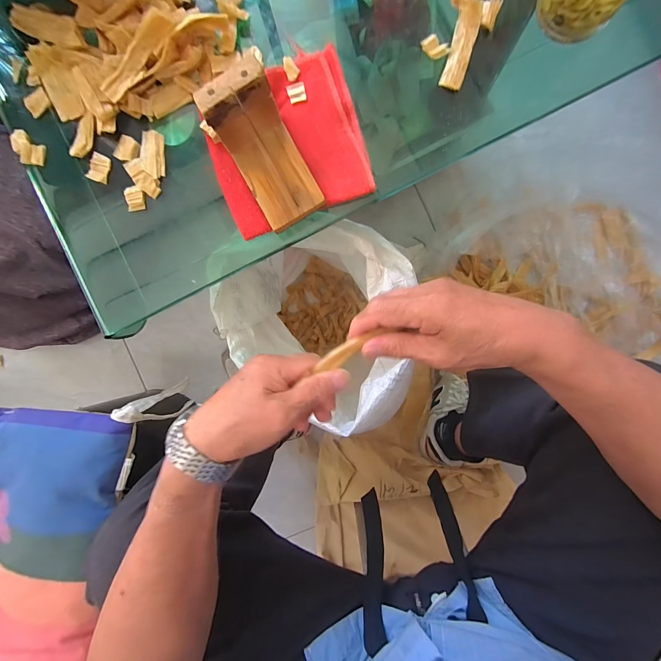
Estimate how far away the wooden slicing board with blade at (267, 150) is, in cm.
28.6
